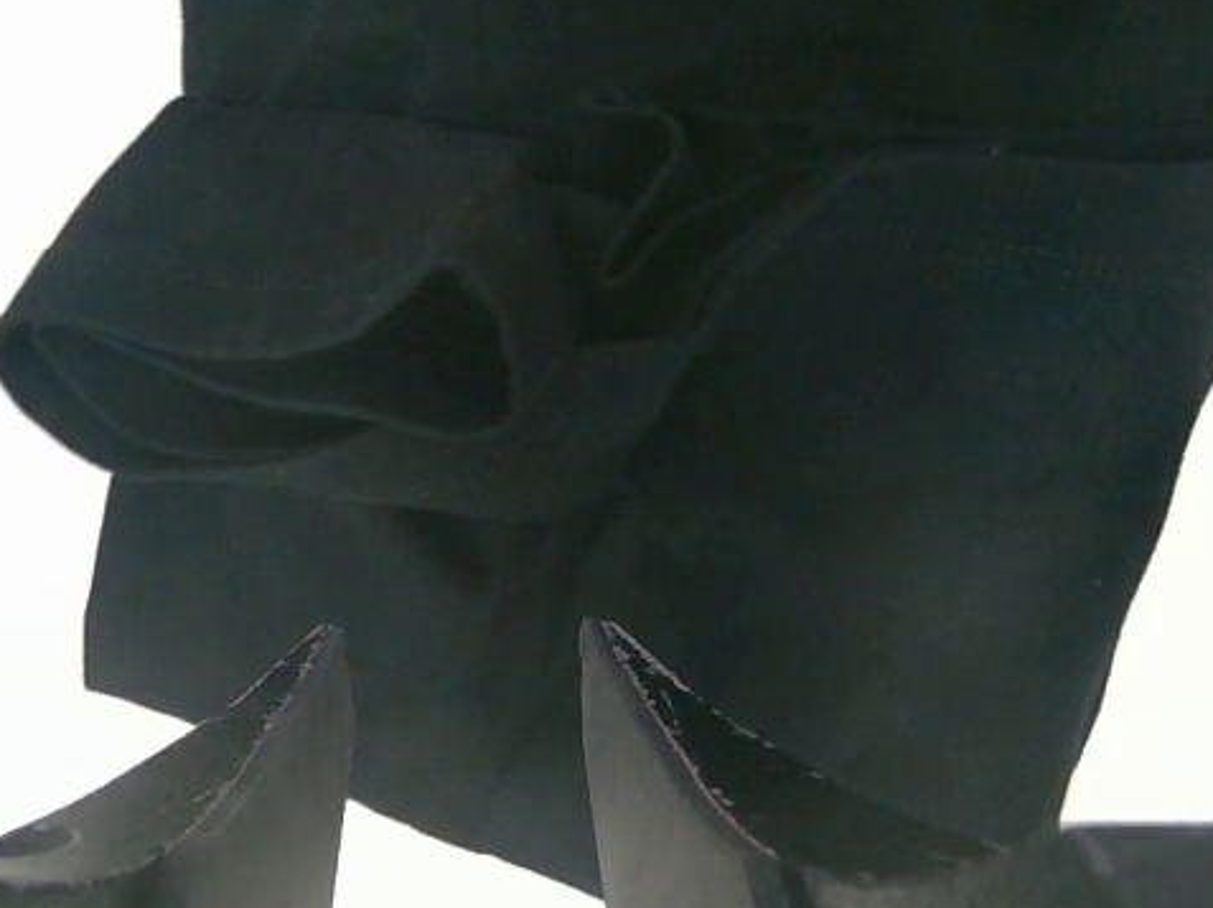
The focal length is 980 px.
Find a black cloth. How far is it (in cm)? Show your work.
Location: (751, 283)
Opposite edges: (16, 398), (1204, 398)
Apparent size = 1204 - 16 = 1188 px
Real size ≈ 23.1 cm
Distance from the camera = focal length · real size / apparent size = 980 · 23.1 / 1188 = 19.1 cm
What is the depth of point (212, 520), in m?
0.24
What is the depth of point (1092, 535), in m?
0.19
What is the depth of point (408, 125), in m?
0.20
